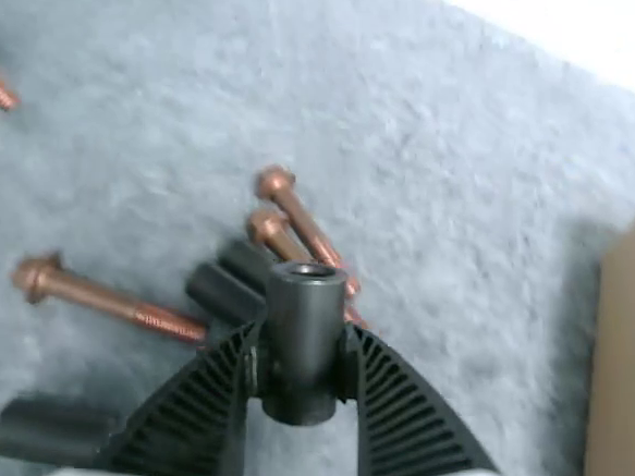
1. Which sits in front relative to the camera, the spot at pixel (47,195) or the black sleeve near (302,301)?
black sleeve near (302,301)
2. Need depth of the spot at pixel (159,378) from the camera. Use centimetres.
18
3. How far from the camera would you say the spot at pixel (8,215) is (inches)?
8
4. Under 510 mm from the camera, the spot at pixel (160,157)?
yes
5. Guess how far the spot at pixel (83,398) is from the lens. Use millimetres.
170
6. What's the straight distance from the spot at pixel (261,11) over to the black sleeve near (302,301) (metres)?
0.28
